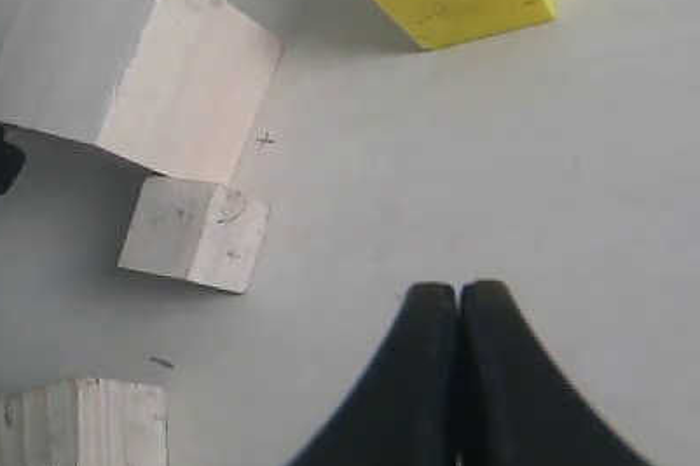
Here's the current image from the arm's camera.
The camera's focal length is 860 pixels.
### Which direction in the image, down or up, should the small cube near x=72, y=447 be moved toward the large cube near x=126, y=61?
A) down
B) up
B) up

### The camera is staying still. Which way should the large cube near x=126, y=61 move so it's centred from side to side in the photo?
A) left
B) right
B) right

### For horizontal centring in the photo, must the small cube near x=72, y=447 travel left or right?
A) right
B) left
A) right

### Does forward motion of 20 cm put the gripper's fingertips on the far side of the point level with the small cube near x=72, y=447?
A) No
B) Yes
B) Yes

